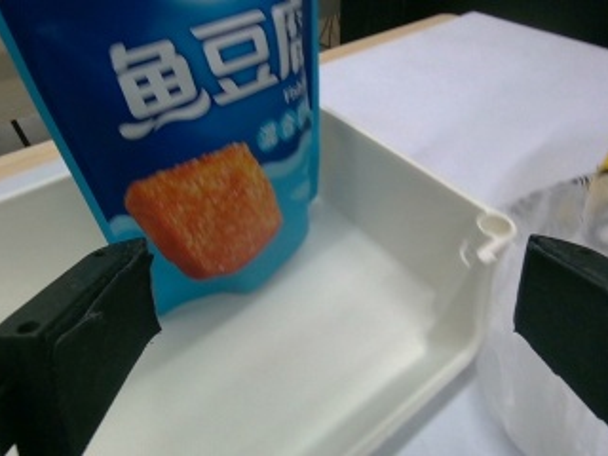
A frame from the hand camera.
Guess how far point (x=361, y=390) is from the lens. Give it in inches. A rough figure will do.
9 inches from the camera.
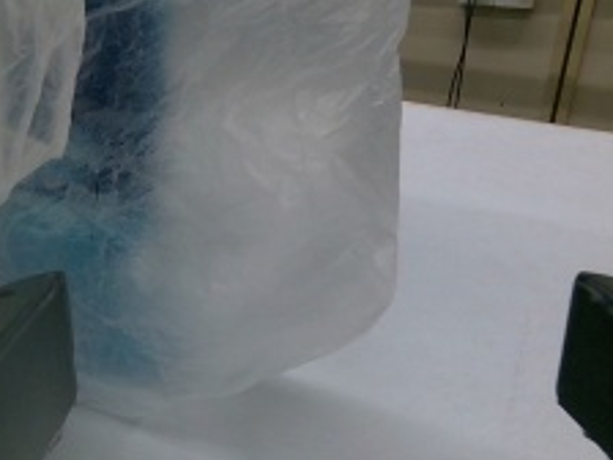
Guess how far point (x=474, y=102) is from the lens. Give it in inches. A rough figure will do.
63 inches from the camera.
